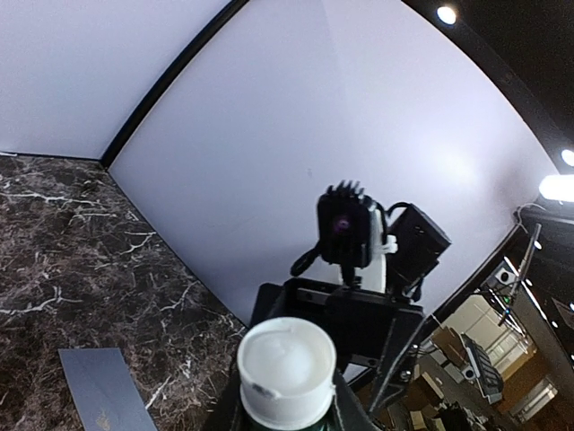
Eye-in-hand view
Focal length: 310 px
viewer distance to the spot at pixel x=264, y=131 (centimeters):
78.5
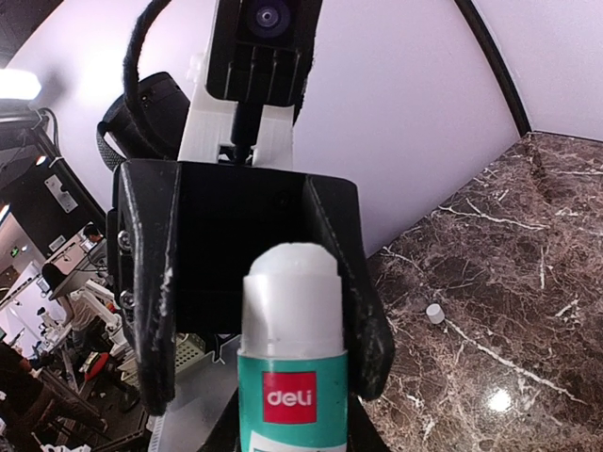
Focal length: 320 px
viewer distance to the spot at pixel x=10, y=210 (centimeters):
60.4
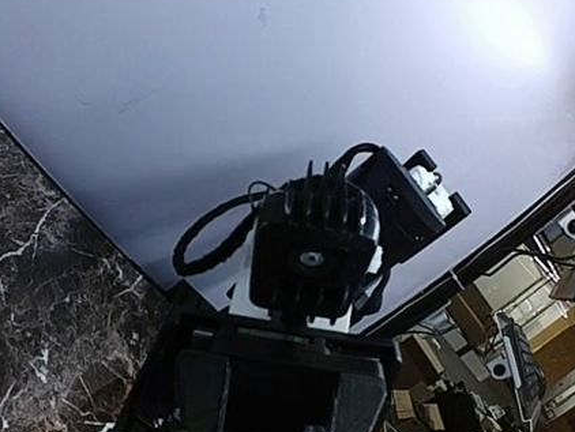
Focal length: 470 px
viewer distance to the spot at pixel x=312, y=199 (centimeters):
13.4
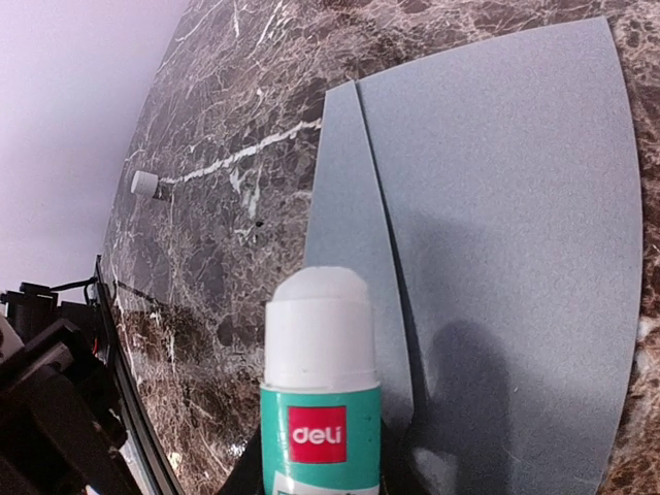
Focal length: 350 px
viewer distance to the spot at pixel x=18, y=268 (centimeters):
48.6
